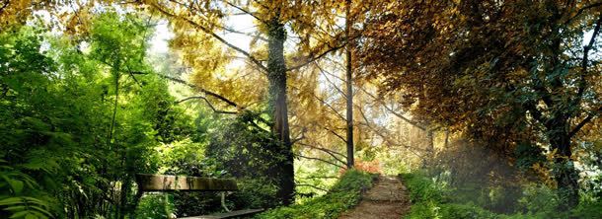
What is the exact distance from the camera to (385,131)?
16.9m

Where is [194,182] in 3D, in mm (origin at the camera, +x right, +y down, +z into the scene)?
(-1581, 1096, 5379)

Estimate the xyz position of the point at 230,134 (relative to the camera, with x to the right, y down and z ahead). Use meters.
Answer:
(-1.95, 0.70, 9.99)

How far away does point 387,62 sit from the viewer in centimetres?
788

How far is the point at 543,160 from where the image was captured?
17.2 ft

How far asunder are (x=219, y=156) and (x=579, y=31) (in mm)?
8196

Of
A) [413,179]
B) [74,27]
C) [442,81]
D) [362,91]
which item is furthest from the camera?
[362,91]

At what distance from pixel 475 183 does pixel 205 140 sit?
7.00 m

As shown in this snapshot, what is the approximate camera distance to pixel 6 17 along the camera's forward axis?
21.9 ft

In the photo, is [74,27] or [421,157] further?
[421,157]

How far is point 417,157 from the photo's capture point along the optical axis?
16.2m

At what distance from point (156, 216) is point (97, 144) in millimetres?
3362

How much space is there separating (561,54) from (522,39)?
56cm

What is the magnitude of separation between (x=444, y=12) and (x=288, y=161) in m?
6.28

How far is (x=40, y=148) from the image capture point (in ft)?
6.98

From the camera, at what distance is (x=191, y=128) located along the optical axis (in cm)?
973

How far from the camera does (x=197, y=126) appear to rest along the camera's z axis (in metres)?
11.4

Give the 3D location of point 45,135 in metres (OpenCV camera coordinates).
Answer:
(-1.65, 0.17, 2.33)

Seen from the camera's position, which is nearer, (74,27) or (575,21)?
(575,21)

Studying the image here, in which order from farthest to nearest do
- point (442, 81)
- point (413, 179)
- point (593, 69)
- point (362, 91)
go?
point (362, 91)
point (413, 179)
point (442, 81)
point (593, 69)

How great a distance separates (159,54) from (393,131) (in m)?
25.6

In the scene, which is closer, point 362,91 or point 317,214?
point 317,214

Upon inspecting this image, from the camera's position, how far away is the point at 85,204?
3.97 m
